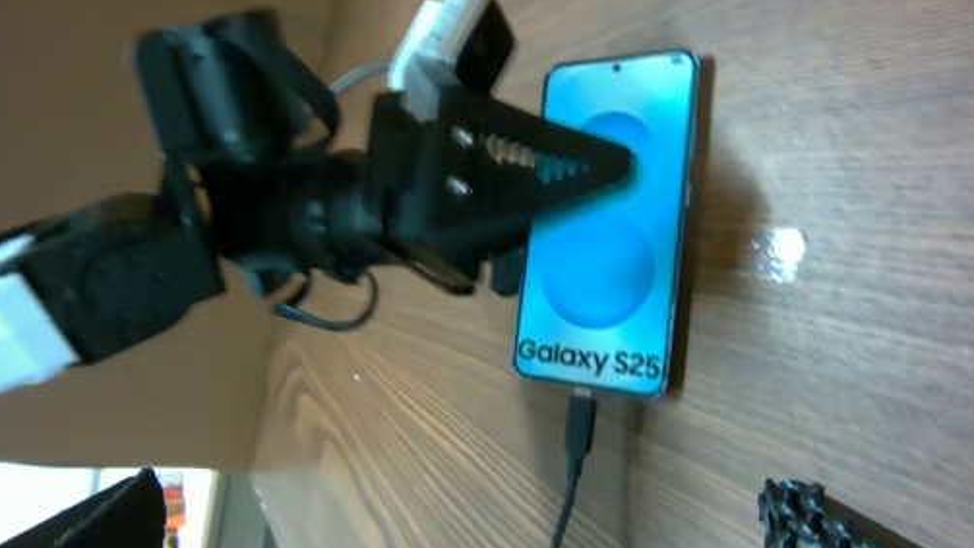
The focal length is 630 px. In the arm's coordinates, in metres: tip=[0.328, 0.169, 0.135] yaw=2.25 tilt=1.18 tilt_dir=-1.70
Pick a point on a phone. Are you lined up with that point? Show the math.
Phone: at (599, 297)
Where the gripper would land if lowered vertically: (939, 496)
Gap right in the picture ≈ -0.106 m
Gap up in the picture ≈ 0.078 m
Picture right, in the arm's axes = (cos(yaw), sin(yaw)) = (cos(2.25), sin(2.25)) = (-0.628, 0.778)
Picture up, in the arm's axes = (-sin(yaw), cos(yaw)) = (-0.778, -0.628)
Move = gap right × picture right + gap up × picture up = -0.106 × (-0.628, 0.778) + 0.078 × (-0.778, -0.628) = (0.006, -0.131) m
Goal = tip + move = (0.328, 0.169) + (0.006, -0.131) = (0.334, 0.038) m
Distance to move = √(0.006² + (-0.131)²) = 0.131 m
Lined up (within 0.02 m)? 0.131 ≥ 0.02, so no
